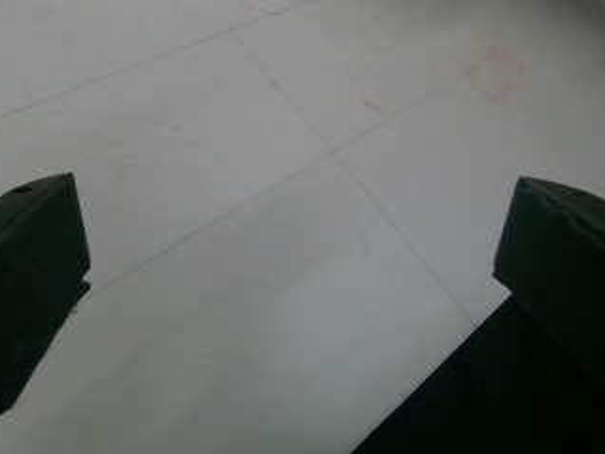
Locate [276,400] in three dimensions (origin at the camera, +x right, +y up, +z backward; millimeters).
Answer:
(-10, -67, -158)

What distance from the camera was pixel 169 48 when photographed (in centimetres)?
21.1

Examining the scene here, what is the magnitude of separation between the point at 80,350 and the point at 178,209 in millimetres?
69

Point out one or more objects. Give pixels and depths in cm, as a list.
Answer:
- faint red square (496, 70): 27.2 cm

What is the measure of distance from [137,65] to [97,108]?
3.3 cm

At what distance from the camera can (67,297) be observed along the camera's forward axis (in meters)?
0.077

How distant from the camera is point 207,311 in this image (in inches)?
6.45

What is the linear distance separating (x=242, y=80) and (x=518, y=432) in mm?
208

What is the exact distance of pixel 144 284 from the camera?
0.161 meters

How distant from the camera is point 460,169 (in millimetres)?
231

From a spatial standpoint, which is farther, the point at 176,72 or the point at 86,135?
the point at 176,72

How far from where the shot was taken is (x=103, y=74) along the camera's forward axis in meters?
0.194

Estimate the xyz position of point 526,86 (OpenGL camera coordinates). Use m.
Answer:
(0.142, 0.090, -0.274)

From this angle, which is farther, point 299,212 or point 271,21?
point 271,21

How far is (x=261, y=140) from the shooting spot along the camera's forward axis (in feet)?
0.669

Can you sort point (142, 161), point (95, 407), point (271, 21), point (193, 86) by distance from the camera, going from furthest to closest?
point (271, 21) → point (193, 86) → point (142, 161) → point (95, 407)

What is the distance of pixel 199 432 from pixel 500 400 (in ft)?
0.421

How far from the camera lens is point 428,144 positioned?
23.2cm
